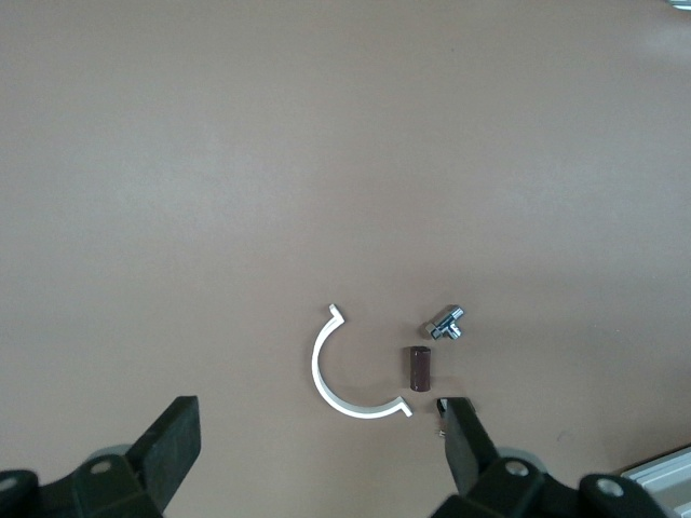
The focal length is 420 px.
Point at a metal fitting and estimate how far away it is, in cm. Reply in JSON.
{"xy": [443, 326], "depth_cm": 60.6}
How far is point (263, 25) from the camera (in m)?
0.58
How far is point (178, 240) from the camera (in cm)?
60.2
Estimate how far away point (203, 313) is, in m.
0.61
